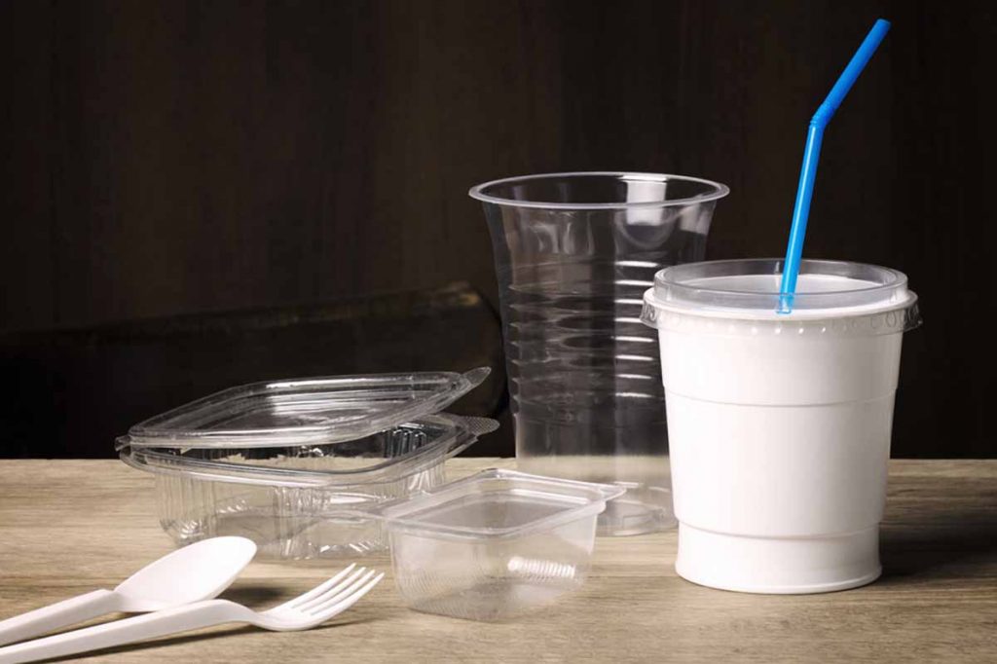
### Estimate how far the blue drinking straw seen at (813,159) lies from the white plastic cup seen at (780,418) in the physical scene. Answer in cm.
approx. 8.8 centimeters

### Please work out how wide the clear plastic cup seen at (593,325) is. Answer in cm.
approx. 7.9 centimeters

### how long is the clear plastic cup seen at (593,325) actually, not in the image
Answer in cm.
approx. 13.4 centimeters

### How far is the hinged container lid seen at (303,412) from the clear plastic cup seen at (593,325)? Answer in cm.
approx. 12.4 centimeters

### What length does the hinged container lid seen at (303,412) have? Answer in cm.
approx. 14.2 centimeters

